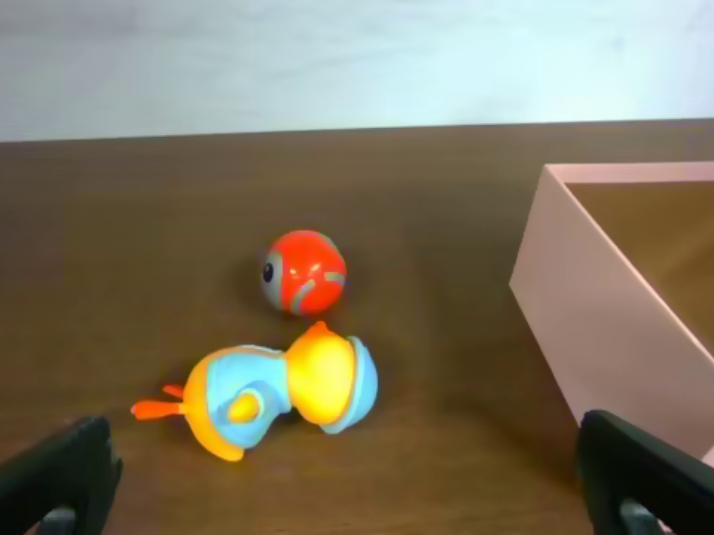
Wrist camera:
Are your fingers closer to the red ball or the orange-and-blue duck toy? Reply in plain English. The orange-and-blue duck toy is the nearer one.
